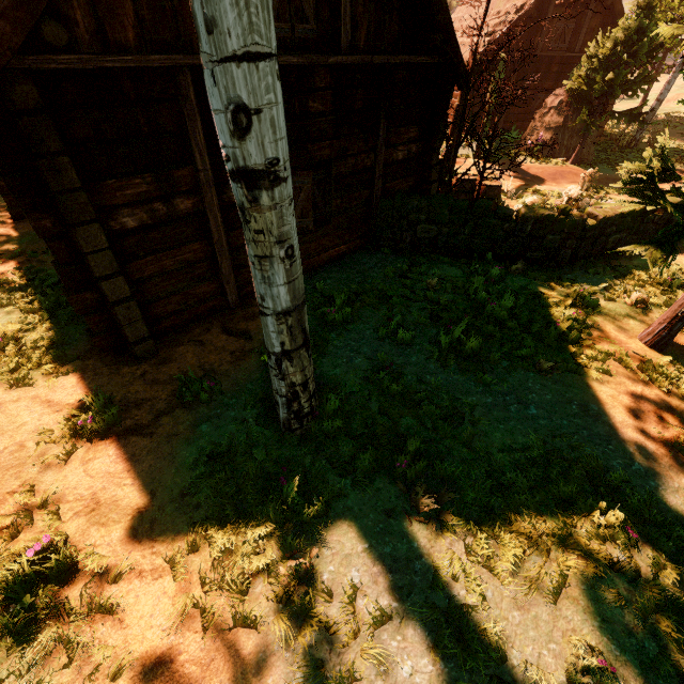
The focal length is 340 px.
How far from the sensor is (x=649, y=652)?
2934 millimetres

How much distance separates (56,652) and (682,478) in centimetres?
676

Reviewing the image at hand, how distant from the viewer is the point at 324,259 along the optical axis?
25.6 feet

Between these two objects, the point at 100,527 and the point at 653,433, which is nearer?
the point at 100,527

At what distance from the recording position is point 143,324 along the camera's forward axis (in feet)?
17.2

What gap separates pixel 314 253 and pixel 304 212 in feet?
3.27

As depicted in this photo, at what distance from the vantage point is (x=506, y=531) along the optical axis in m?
3.61

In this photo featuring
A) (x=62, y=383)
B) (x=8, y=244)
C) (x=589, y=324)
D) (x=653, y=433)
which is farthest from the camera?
(x=8, y=244)

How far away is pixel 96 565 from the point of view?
325 cm

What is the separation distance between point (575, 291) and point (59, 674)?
9043 mm

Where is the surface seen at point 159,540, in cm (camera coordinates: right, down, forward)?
(-186, 202, 349)

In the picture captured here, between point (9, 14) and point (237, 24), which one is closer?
point (237, 24)

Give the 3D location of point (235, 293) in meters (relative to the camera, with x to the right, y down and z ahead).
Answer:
(-1.99, -0.91, 6.40)

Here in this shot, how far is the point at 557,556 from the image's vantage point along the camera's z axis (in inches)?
136

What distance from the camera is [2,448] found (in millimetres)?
4238

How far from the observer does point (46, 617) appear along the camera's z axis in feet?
9.87

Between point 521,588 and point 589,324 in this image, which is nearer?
point 521,588

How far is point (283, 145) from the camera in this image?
2383 millimetres

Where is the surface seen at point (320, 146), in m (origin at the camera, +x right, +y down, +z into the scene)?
(-0.40, -3.56, 6.25)

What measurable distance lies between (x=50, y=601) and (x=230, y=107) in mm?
4269

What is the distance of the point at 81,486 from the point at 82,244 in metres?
2.88

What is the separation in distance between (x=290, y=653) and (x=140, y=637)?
1.29 m

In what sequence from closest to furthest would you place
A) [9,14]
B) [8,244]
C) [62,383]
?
[9,14] < [62,383] < [8,244]
